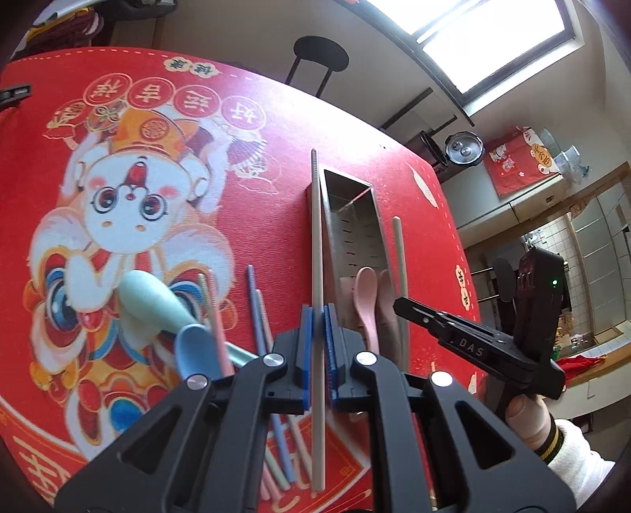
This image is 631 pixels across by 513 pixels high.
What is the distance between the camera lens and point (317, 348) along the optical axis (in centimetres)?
11.3

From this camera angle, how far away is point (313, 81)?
1012 mm

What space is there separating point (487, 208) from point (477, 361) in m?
1.813

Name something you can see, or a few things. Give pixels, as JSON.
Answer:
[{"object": "beige chopstick", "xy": [316, 252]}]

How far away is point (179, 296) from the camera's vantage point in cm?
18.3

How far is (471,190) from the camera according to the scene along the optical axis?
5.161 feet

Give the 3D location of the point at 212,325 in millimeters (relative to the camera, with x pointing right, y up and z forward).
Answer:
(-79, -55, 170)

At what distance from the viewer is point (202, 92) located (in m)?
0.272

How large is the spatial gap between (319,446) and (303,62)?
50.81 inches

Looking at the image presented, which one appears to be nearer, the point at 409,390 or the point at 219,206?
the point at 409,390

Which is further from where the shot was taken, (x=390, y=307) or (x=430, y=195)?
(x=430, y=195)

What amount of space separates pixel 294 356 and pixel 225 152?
0.259 metres

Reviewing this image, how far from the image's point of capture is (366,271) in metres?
0.291

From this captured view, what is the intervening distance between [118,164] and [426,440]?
310mm

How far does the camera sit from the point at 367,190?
33.6cm

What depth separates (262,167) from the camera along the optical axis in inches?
11.32

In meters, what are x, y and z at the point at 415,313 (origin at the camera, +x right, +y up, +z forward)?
(0.093, -0.055, 0.207)
